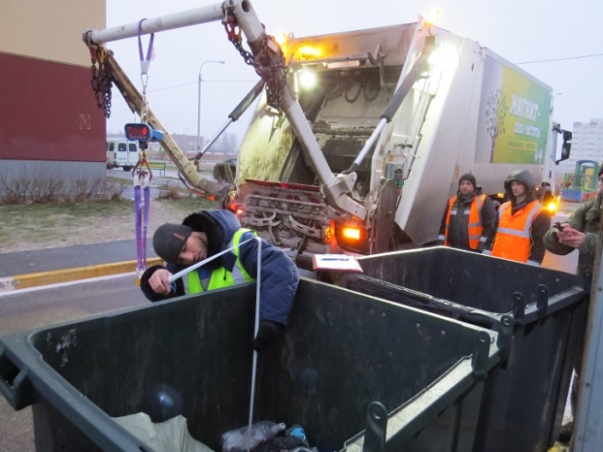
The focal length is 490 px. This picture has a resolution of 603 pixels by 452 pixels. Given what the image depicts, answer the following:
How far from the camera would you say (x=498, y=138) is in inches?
274

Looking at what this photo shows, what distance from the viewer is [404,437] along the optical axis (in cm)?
115

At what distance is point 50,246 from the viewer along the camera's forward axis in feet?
23.4

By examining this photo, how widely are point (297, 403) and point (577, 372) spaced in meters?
1.75

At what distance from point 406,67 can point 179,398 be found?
14.4ft

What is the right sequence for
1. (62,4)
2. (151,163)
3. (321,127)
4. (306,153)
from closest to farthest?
(306,153)
(321,127)
(62,4)
(151,163)

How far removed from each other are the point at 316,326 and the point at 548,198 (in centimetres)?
806

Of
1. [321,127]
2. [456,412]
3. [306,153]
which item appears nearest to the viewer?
[456,412]

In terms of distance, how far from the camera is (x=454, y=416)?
1.52m

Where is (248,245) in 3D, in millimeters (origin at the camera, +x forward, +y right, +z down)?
(2287, -247, 92)

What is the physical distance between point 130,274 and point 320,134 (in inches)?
121

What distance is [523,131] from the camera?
7827mm

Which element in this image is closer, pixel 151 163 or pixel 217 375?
pixel 217 375

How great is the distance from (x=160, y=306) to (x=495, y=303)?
2.34 metres

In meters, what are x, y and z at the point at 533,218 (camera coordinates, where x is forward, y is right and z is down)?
(4.23, 1.99, -0.06)

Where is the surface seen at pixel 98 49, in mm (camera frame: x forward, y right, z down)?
(4581, -1875, -1629)

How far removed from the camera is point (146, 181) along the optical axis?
3.34 metres

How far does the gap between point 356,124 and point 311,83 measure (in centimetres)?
92

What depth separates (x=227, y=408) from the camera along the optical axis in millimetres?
2328

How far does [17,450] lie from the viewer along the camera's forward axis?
2.66 metres

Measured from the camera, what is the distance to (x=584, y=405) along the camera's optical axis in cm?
232

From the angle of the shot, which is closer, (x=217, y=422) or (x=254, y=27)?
(x=217, y=422)

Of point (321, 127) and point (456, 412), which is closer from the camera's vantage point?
point (456, 412)
